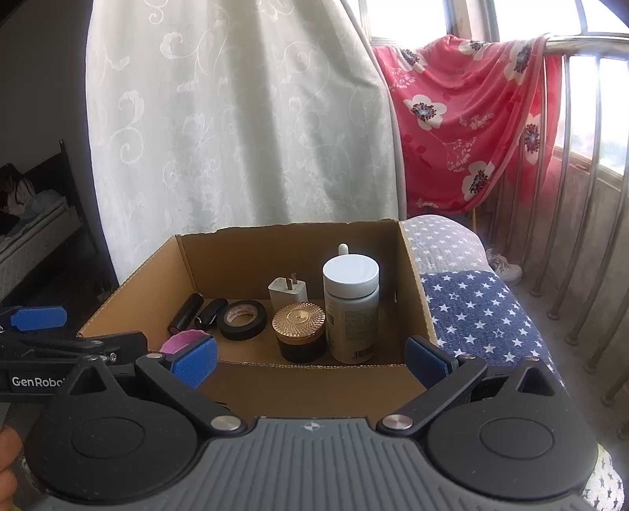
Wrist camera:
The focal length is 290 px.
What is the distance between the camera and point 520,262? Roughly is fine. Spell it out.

One thousand sixty-four millimetres.

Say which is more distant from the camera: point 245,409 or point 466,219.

Point 466,219.

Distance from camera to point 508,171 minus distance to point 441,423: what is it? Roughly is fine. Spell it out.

One thousand sixteen millimetres.

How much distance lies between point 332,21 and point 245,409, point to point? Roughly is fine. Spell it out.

One thousand one hundred forty-three millimetres.

